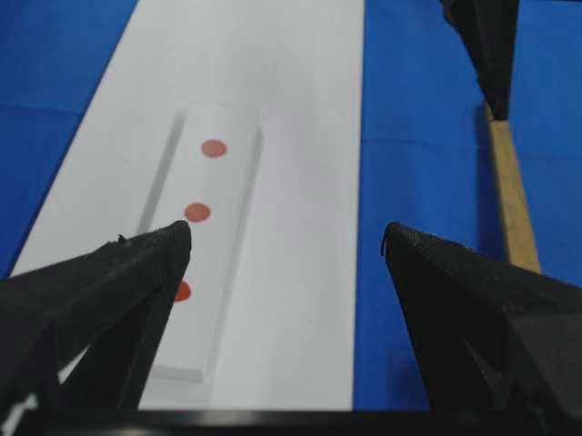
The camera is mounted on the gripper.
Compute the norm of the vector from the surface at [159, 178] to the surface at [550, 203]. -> ~29.5 cm
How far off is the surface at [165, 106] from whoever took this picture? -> The camera is 47.6 cm from the surface at [165, 106].
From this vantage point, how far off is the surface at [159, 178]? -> 42.7 cm from the camera.
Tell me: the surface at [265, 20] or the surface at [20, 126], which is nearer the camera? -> That would be the surface at [20, 126].
